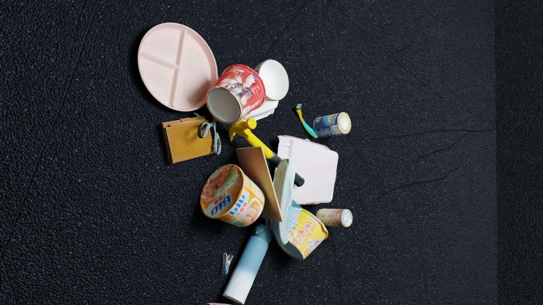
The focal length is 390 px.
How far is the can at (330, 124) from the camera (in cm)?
134.8
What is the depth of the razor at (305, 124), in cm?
132.2
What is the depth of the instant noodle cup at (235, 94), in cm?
101.5
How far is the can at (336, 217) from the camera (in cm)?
131.1
